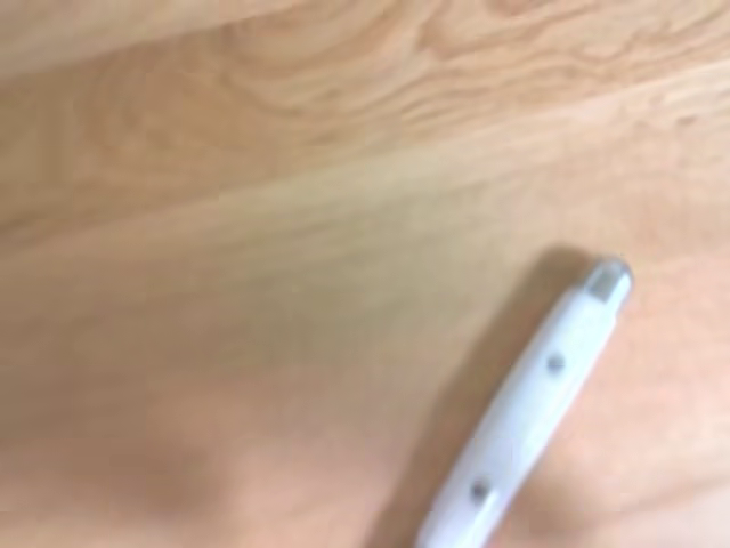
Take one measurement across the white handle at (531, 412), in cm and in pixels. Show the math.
True span ~ 1.8 cm
Edges: (497, 391), (556, 427)
Span in the image = sqrt((556 - 497)**2 + (427 - 391)**2) = 69 px
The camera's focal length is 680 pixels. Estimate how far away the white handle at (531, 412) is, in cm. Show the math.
Distance = focal length * true span / span in the image = 680 * 1.8 / 69 = 17.7 cm
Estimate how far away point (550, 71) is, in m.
0.212
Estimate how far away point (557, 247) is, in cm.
20.1
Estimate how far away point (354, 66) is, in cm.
21.4
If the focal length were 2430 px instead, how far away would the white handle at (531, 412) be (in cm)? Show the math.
Distance = focal length * true span / span in the image = 2430 * 1.8 / 69 = 63.4 cm
